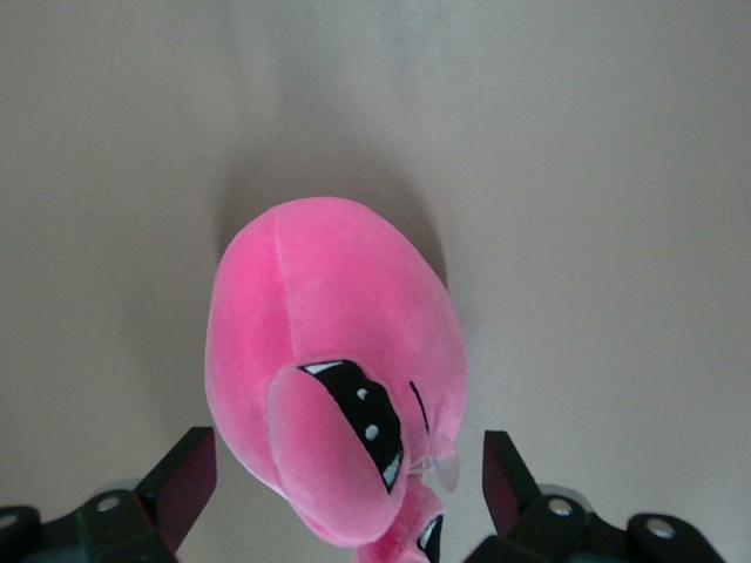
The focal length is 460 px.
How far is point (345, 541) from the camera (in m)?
0.166
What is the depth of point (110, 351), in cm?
33.3
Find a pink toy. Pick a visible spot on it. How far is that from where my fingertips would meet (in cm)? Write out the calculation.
Where the fingertips would meet: pixel (350, 458), depth ≈ 16.4 cm
Pink toy: pixel (337, 364), depth ≈ 18.8 cm
Forward = object depth - fingertip depth = 18.8 - 16.4 = 2.4 cm
Right of the fingertips ≈ -0.7 cm
Down from the fingertips ≈ -3.0 cm
Distance = √(forward² + right² + down²) = √(2.4² + (-0.7)² + (-3.0)²) = 3.9 cm
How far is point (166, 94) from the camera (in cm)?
27.1
